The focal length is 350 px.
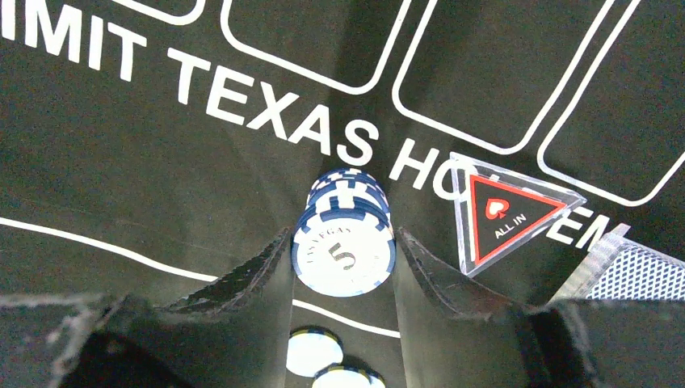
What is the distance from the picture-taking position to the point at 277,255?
0.366 feet

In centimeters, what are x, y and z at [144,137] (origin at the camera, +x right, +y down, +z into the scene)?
(-9.6, -2.7, 16.5)

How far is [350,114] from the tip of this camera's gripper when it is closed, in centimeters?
5.6

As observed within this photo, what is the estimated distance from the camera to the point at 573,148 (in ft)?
0.554

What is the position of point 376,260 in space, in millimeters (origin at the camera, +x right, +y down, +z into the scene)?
(12, 26, 135)

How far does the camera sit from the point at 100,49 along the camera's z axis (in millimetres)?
148

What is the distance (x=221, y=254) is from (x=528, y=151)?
0.169m

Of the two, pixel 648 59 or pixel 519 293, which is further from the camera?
pixel 519 293

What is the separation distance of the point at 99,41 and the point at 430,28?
141mm

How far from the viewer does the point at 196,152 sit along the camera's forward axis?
168mm

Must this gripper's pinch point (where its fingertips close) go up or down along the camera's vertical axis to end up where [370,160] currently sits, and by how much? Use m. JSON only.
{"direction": "up", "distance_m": 0.034}

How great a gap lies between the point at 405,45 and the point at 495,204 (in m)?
0.087

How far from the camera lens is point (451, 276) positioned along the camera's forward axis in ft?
0.302

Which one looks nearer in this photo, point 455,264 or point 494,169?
point 494,169

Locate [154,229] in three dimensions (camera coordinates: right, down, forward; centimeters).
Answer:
(-10.2, 1.9, 18.6)

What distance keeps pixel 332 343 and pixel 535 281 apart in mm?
128

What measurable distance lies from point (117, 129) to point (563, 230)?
0.234 meters

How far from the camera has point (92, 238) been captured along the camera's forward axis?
0.615ft

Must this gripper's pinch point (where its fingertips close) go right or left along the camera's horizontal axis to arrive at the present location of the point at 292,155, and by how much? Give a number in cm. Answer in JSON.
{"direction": "left", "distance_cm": 2.5}

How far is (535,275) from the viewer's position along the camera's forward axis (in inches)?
7.91

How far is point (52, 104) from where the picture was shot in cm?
15.8

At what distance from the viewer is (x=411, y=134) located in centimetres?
16.5

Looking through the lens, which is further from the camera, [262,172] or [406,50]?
[262,172]

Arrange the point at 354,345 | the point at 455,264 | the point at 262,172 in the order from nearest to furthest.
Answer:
the point at 262,172 < the point at 455,264 < the point at 354,345

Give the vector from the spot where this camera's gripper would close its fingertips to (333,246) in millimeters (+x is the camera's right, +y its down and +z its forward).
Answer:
(-4, 2, -18)

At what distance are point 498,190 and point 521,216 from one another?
0.020m

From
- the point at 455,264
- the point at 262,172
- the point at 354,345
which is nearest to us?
the point at 262,172
